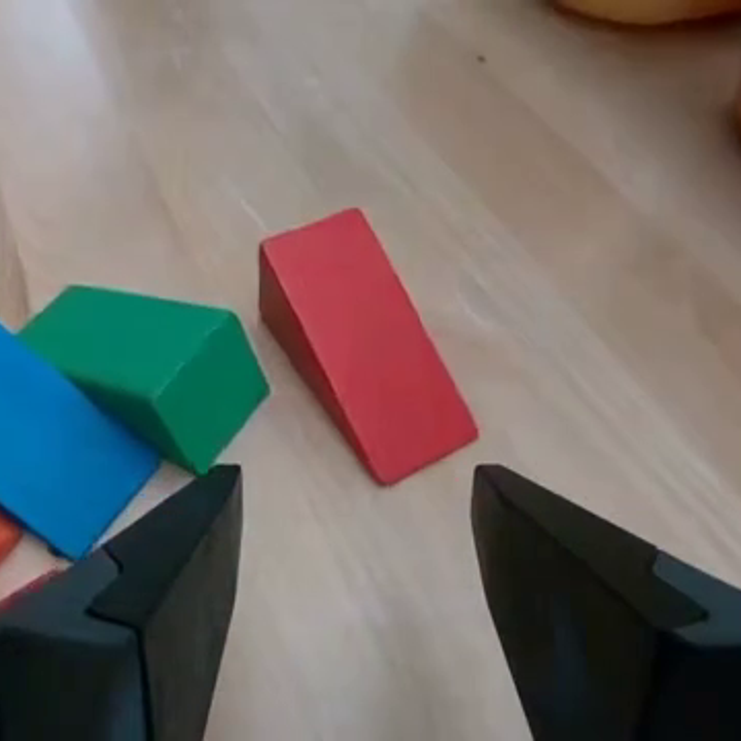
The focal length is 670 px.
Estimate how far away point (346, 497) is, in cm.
15.0
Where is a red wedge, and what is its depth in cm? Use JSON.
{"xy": [363, 340], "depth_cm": 15.9}
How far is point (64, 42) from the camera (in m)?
0.262
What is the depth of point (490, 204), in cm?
21.2
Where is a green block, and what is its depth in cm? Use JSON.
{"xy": [149, 371], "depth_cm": 14.3}
